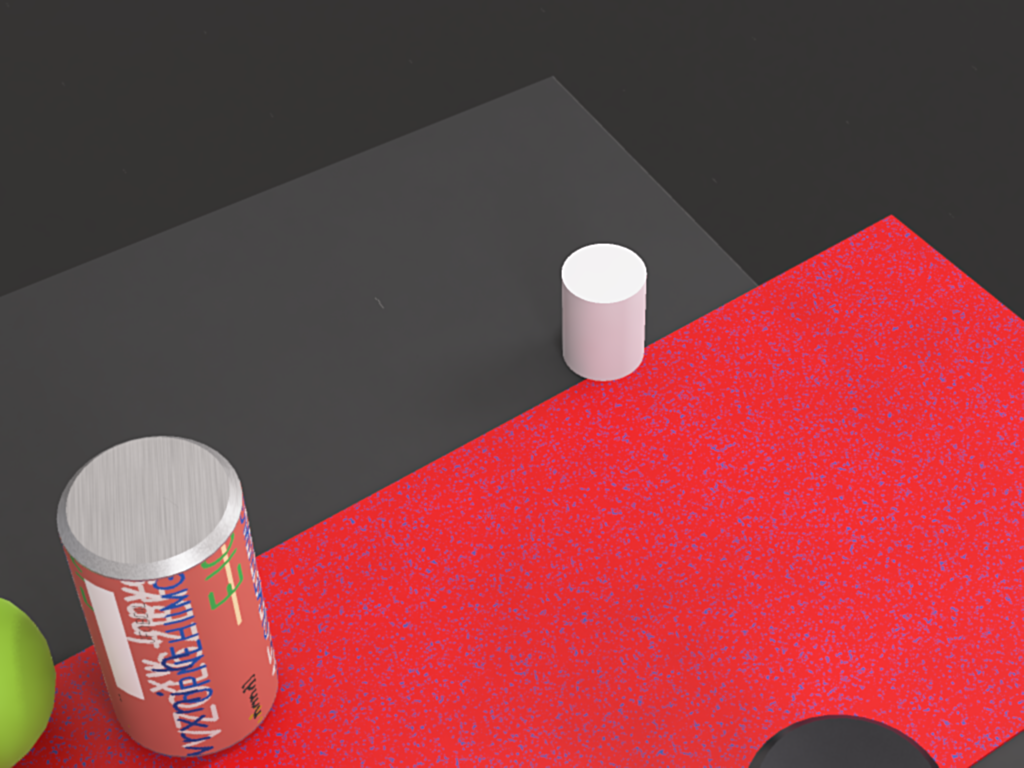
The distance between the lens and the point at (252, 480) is 87.3 centimetres.
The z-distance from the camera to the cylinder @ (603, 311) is 87.2 centimetres.
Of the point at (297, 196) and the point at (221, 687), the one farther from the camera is the point at (297, 196).
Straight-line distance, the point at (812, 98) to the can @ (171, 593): 192.3 centimetres.
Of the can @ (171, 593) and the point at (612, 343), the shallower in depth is the can @ (171, 593).
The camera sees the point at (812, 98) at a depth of 250.3 centimetres.
